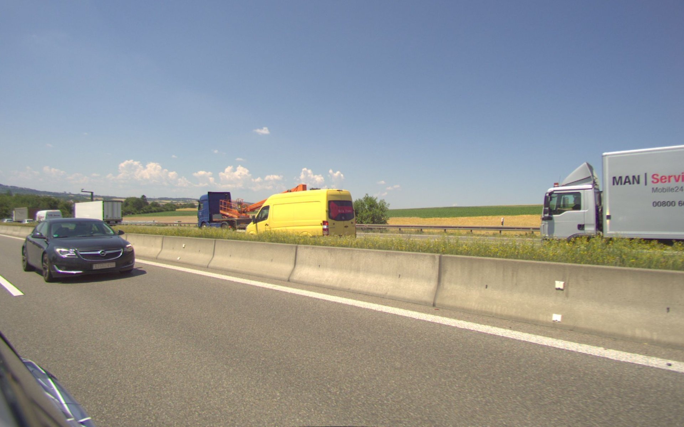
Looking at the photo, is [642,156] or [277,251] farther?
[642,156]

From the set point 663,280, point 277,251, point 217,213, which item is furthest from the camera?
point 217,213

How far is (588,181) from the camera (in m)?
11.4

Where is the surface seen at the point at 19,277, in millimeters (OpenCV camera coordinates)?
(-8304, 1652, 9306)

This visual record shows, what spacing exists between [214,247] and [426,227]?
67.8 feet

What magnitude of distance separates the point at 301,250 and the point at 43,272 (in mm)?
7793

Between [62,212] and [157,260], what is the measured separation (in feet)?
145

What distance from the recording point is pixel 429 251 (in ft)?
22.6

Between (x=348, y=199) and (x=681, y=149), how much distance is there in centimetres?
968

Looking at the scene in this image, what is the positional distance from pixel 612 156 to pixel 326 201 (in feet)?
30.7

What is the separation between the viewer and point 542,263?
487 centimetres

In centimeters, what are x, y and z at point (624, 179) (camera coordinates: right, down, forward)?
(873, -97, 1078)

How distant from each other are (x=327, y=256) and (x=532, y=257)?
148 inches

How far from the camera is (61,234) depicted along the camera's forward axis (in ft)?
37.0

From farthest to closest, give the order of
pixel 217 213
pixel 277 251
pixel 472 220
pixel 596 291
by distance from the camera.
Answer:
pixel 472 220
pixel 217 213
pixel 277 251
pixel 596 291

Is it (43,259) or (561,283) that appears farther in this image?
(43,259)

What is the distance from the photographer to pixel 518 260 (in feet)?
16.6

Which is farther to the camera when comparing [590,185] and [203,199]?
[203,199]

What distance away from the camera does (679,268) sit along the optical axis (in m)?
4.12

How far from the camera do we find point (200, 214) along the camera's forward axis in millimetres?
35219

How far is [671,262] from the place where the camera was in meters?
4.61

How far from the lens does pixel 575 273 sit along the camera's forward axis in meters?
4.61

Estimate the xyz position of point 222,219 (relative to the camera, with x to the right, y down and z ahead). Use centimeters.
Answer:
(-1049, 65, 3278)
